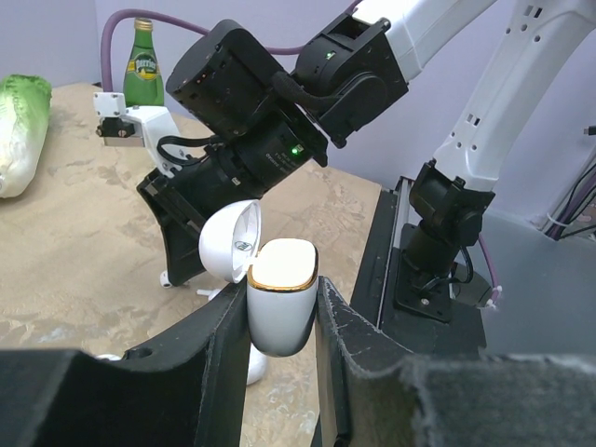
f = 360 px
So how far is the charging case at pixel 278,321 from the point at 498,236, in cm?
64.1
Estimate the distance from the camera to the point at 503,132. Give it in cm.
37.3
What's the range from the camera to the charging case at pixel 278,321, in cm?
11.3
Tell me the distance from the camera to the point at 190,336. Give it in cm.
8.4
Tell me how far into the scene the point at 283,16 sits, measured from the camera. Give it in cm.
66.9
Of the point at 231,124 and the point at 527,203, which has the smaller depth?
point at 231,124
